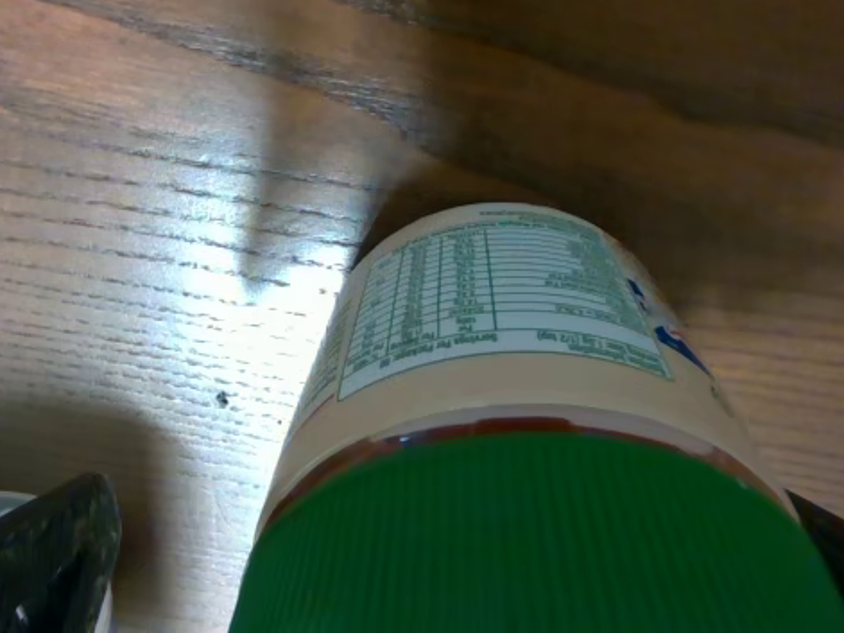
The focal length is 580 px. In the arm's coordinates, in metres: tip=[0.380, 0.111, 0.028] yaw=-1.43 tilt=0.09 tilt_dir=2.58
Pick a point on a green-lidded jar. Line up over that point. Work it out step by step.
Green-lidded jar: pixel (525, 488)
Going straight down, the gripper lands at: (410, 379)
Error right in the picture ≈ 0.014 m
Error up in the picture ≈ 0.033 m, after correcting for the viewing angle (in raw pixels, the point is below the landing spot)
Picture right, in the arm's axes = (cos(yaw), sin(yaw)) = (cos(-1.43), sin(-1.43)) = (0.140, -0.990)
Picture up, in the arm's axes = (-sin(yaw), cos(yaw)) = (0.990, 0.140)
Move = error right * picture right + error up * picture up = 0.014 * (0.140, -0.990) + 0.033 * (0.990, 0.140) = (0.035, -0.009) m
New position = tip + move = (0.380, 0.111) + (0.035, -0.009) = (0.415, 0.102) m
Distance to move = sqrt(0.035^2 + (-0.009)^2) = 0.036 m
Lined up before moving (within 0.02 m)? 0.036 >= 0.02, so no
